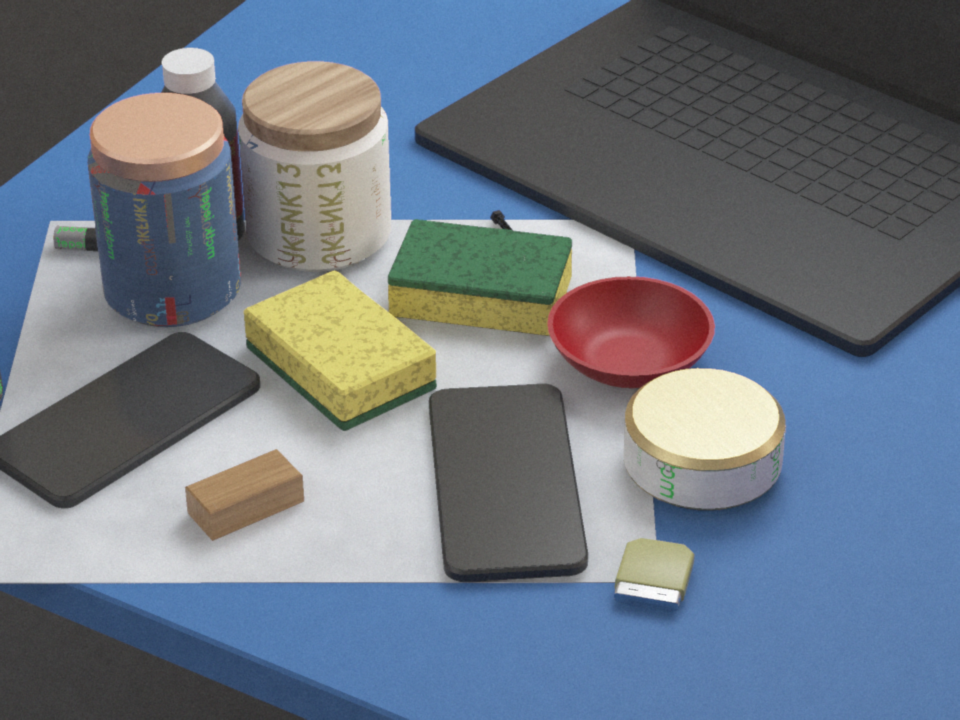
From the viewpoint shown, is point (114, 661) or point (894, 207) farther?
point (114, 661)

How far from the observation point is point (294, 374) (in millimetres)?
1358

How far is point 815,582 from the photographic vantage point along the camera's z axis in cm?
123.8

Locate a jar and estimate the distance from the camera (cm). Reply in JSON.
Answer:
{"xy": [164, 209], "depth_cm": 135.9}

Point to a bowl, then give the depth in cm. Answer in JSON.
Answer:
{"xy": [630, 329], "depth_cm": 140.2}

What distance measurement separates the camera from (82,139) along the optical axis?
158.0 cm

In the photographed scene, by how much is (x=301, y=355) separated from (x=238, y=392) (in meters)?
0.041

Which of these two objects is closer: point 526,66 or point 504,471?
point 504,471

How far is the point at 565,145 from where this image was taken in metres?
1.548

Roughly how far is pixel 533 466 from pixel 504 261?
163mm

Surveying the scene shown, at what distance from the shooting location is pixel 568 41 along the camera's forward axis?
65.06 inches

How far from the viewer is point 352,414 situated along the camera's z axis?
1.333m

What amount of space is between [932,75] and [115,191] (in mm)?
542

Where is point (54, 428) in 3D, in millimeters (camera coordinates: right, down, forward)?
(-231, 37, 1328)

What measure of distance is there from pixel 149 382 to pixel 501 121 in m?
0.334

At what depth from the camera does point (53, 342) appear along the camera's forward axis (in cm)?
140.4

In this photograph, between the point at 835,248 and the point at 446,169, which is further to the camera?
the point at 446,169

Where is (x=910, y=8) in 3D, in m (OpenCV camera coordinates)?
(0.275, -0.225, 1.563)

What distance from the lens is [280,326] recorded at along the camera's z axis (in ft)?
4.489
